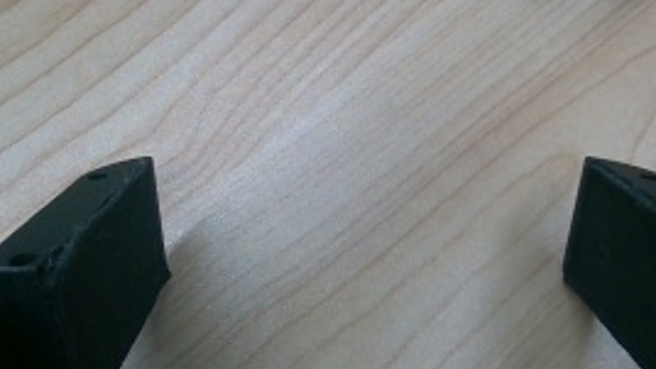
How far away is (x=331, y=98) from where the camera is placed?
12.1cm

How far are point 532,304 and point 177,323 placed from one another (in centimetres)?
6.7

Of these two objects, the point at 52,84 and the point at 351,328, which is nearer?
the point at 351,328

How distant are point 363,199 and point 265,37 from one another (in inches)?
1.87

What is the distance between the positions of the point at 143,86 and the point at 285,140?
35 mm

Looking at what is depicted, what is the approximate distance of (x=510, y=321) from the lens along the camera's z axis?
0.10 meters

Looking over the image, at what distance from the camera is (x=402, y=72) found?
124 millimetres

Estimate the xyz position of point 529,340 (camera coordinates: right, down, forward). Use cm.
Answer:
(3.8, 2.9, 9.7)

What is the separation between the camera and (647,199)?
0.07 meters

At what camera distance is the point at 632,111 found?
0.12m

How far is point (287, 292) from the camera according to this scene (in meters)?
0.10

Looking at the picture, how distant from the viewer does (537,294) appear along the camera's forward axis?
3.98 inches

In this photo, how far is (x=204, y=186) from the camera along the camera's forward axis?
111mm

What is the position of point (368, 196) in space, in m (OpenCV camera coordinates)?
(0.008, 0.003, 0.110)

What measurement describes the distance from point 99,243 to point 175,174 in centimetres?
4.6

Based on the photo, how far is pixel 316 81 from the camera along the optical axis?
123 millimetres

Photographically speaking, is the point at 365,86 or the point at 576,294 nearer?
the point at 576,294

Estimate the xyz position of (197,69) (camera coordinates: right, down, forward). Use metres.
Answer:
(-0.030, -0.026, 0.124)

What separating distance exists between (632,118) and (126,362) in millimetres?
118

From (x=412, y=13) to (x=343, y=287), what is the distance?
71mm
